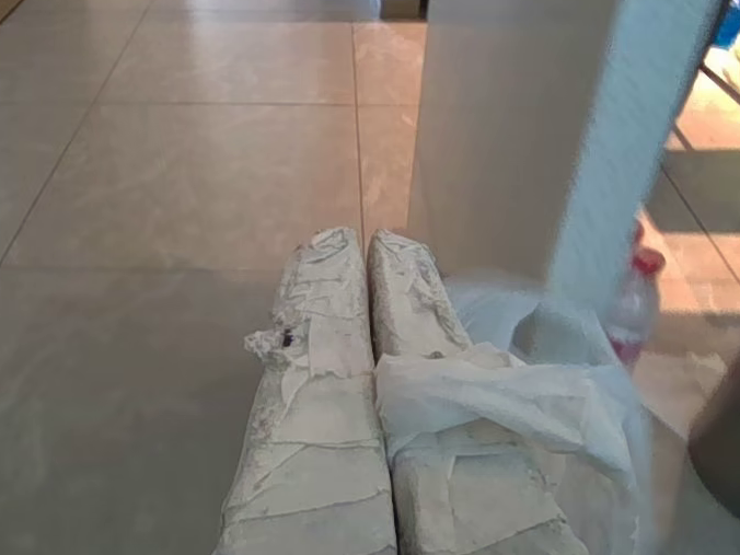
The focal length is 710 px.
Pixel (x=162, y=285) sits 1.1 m from the camera.
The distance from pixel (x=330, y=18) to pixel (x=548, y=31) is 1.8 m.
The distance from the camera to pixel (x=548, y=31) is 0.4 m.
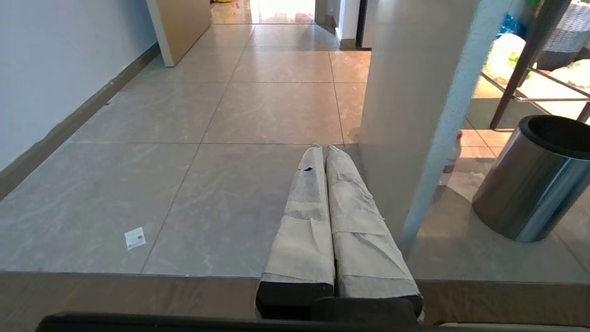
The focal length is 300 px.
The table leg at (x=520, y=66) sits 1.2 m from the camera.
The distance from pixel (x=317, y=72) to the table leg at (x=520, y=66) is 1.0 m.
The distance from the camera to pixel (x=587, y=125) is 0.8 m.
